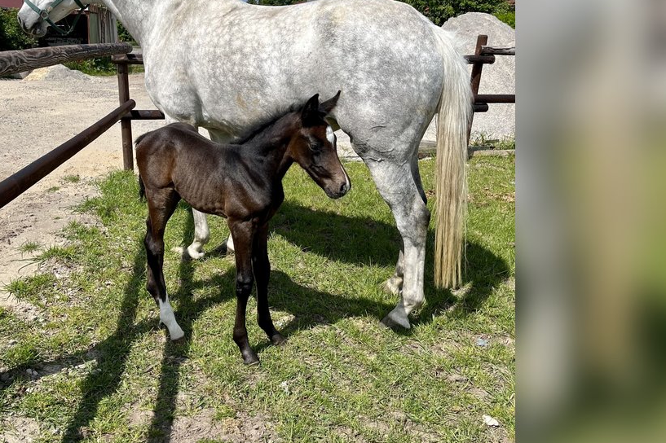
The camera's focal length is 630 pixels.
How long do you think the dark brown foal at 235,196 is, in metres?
1.18
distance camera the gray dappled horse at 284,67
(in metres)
3.14
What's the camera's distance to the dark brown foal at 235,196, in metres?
2.72
